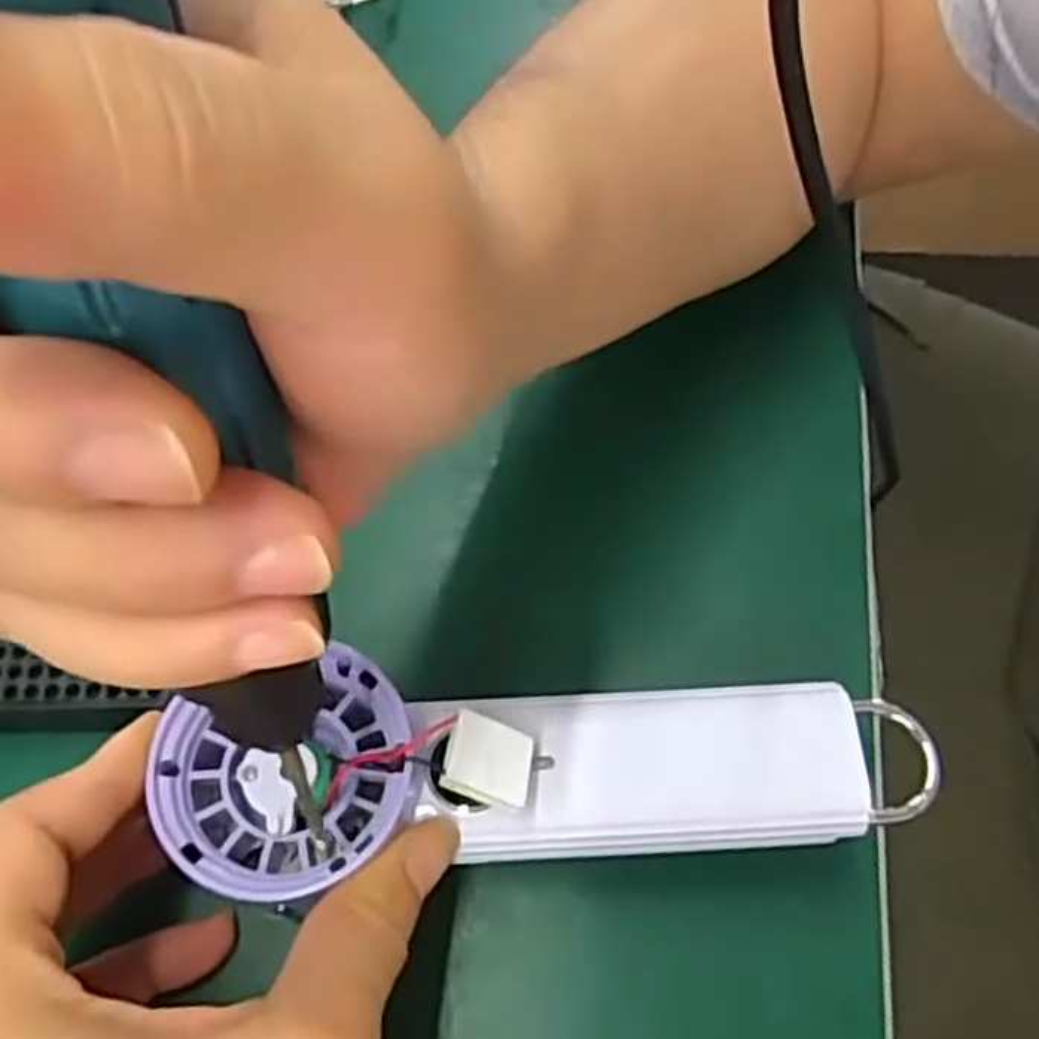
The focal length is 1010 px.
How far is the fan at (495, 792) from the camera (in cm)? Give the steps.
Endpoints: (149, 817), (925, 727)
Actual span ≈ 19.3 cm
Span in pixels = √((925 - 149)² + (817 - 727)²) = 781 px
Distance = focal length · actual span / span in pixels = 1010 · 19.3 / 781 = 25.0 cm
